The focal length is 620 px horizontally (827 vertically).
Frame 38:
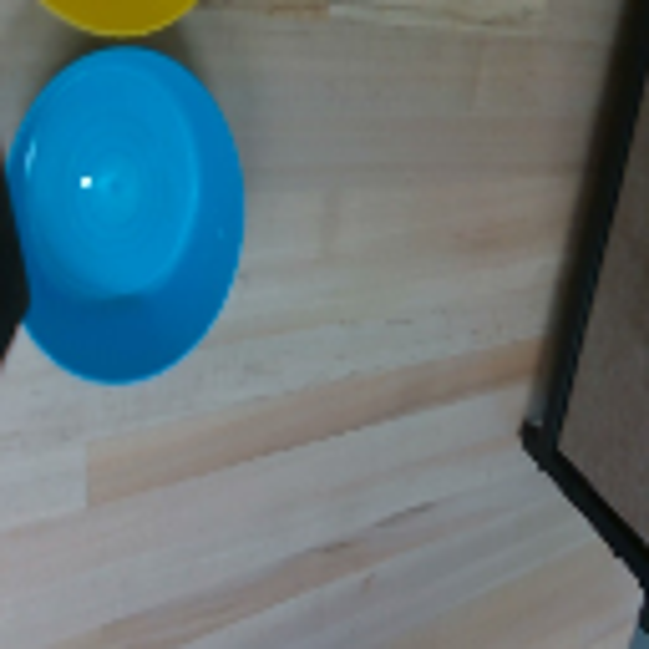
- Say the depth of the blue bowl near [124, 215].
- 13.7 inches
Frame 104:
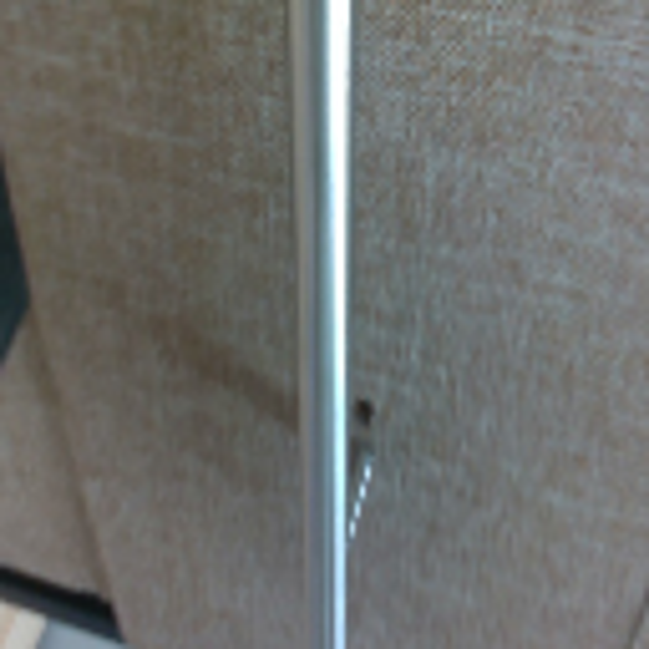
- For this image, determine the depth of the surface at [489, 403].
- 6.5 inches
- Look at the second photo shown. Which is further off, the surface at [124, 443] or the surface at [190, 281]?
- the surface at [124, 443]
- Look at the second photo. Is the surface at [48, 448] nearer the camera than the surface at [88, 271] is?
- no
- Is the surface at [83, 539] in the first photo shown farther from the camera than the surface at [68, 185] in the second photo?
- yes
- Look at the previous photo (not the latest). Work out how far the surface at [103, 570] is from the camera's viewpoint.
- 15.9 inches
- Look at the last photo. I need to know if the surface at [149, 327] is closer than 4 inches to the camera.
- no
